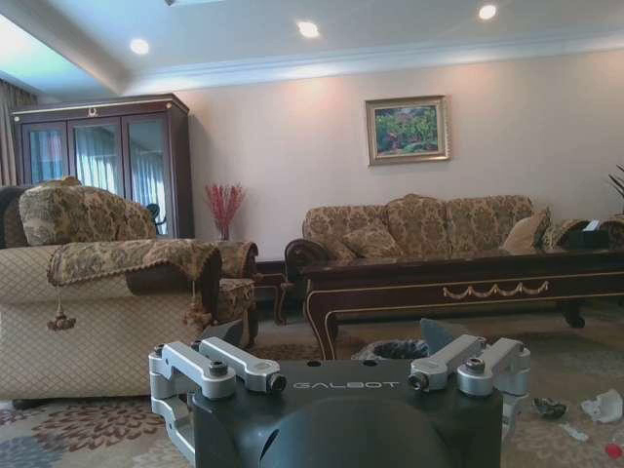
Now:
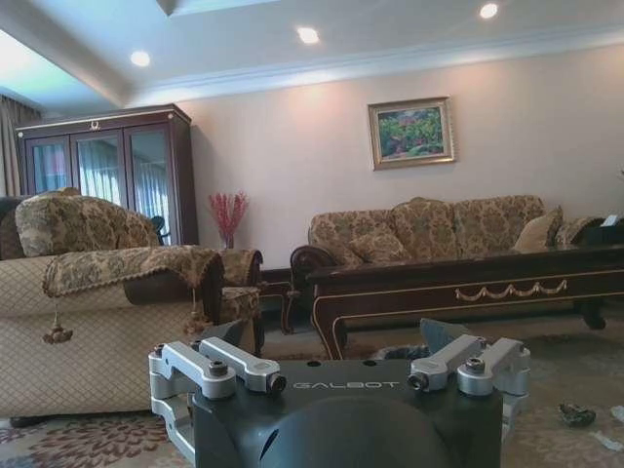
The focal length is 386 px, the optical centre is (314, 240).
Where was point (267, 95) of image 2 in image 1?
[266, 87]
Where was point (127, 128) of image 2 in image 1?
[125, 116]
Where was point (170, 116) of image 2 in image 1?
[168, 105]
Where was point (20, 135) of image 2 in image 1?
[17, 119]
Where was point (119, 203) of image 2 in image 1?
[116, 191]
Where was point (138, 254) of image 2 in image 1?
[140, 247]
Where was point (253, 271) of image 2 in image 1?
[248, 263]
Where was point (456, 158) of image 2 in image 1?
[450, 156]
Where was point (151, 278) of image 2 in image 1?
[153, 270]
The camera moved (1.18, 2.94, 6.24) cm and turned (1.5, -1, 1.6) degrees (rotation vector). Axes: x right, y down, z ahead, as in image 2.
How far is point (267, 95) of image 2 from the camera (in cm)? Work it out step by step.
Match in image 1: (266, 87)
Lens distortion: small
Corrected for the turn = (266, 87) rotated by (-1.5, 1, -1.6) degrees = (269, 100)
Disparity in y = 100 - 95 = 5 px, too small to triangulate
Depth ≈ 386.7 cm
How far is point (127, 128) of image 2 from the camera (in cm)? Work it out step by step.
Match in image 1: (125, 116)
Lens distortion: small
Corrected for the turn = (125, 116) rotated by (-1.5, 1, -1.6) degrees = (132, 133)
Disparity in x = 132 - 127 = 5 px, too small to triangulate
Depth ≈ 352.0 cm
